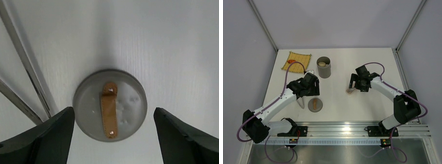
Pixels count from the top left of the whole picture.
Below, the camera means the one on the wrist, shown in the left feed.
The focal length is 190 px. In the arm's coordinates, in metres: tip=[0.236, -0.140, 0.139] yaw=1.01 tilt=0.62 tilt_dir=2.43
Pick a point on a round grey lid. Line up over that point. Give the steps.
Round grey lid: at (109, 110)
Going straight down, the gripper lands at: (108, 84)
Offset right in the image ≈ 0.002 m
Offset up in the image ≈ -0.034 m
Image right, in the arm's axes = (cos(yaw), sin(yaw)) = (cos(1.01), sin(1.01)) = (0.532, 0.847)
Image up, in the arm's axes = (-sin(yaw), cos(yaw)) = (-0.847, 0.532)
Move = offset right × image right + offset up × image up = 0.002 × (0.532, 0.847) + (-0.034) × (-0.847, 0.532) = (0.030, -0.016) m
New position = tip + move = (0.236, -0.140) + (0.030, -0.016) = (0.266, -0.156) m
Length of the move = √(0.030² + (-0.016)²) = 0.034 m
Lined up to begin with (within 0.02 m)? 0.034 ≥ 0.02, so no
